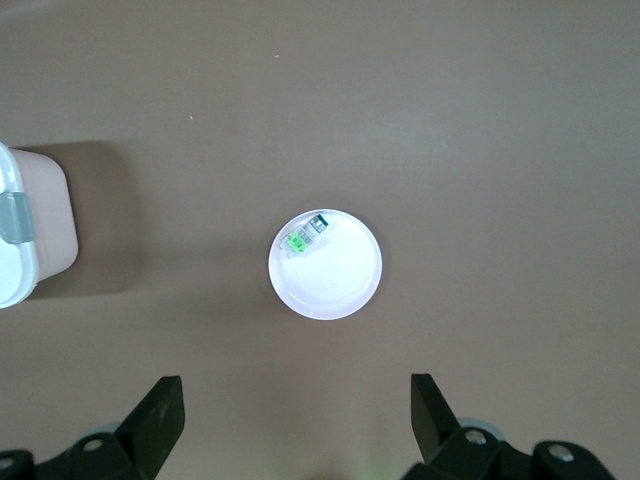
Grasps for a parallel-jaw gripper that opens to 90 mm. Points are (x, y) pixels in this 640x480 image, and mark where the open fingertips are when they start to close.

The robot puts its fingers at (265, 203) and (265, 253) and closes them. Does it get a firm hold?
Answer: No

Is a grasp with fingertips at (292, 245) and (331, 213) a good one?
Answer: No

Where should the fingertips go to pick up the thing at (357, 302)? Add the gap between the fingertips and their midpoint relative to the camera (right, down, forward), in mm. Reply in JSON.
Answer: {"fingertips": [[311, 254], [312, 203]], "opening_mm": 84, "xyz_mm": [-17, -20, 636]}

